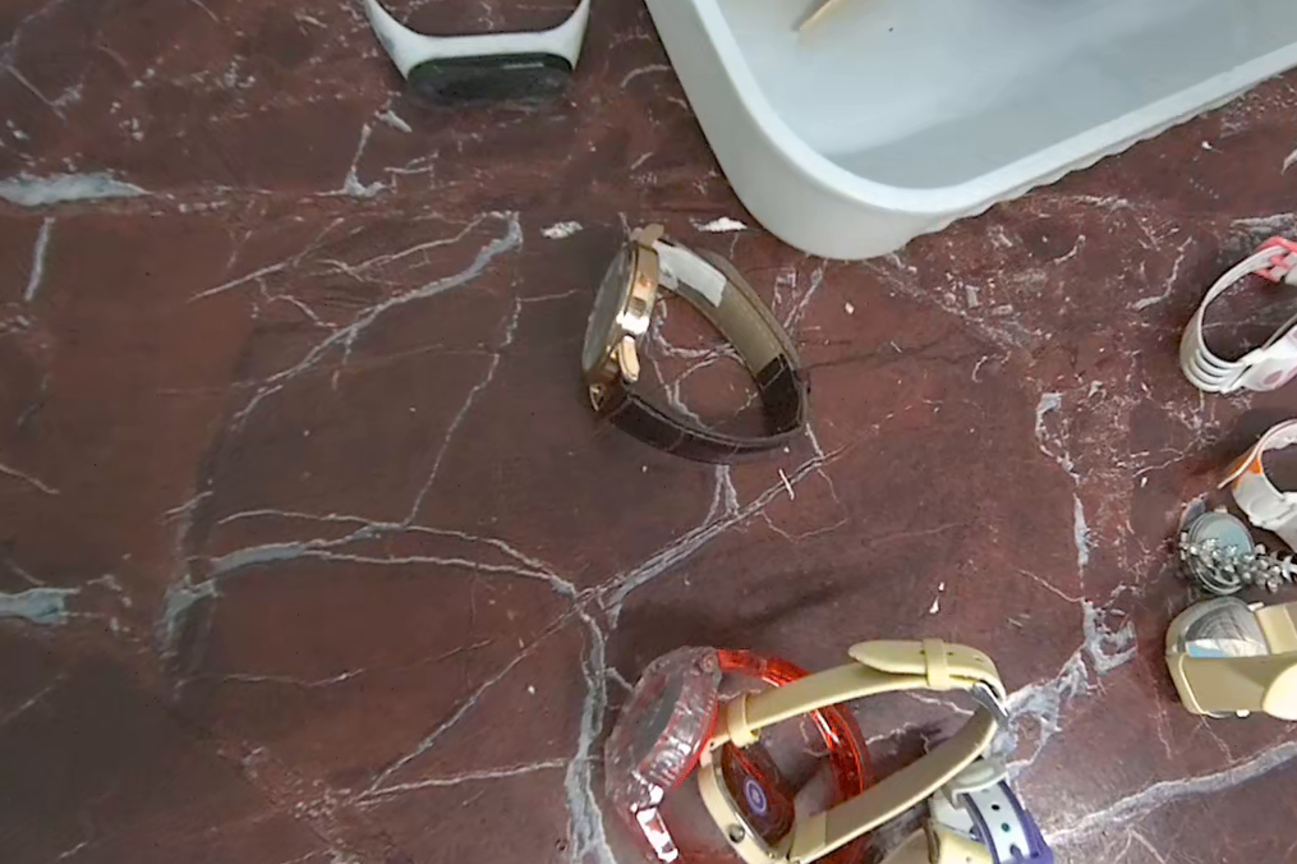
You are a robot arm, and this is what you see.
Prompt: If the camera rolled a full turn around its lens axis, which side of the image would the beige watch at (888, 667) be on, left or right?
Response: right

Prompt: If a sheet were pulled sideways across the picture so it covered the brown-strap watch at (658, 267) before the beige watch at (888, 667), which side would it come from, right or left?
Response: left

